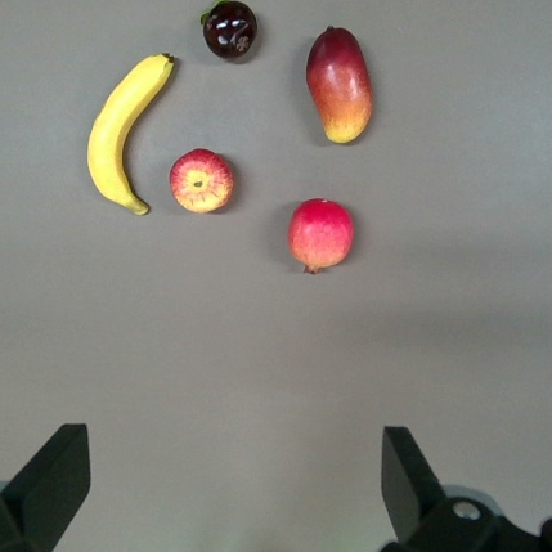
Fingertips to the apple, what's the distance? -> I estimate 428 millimetres.
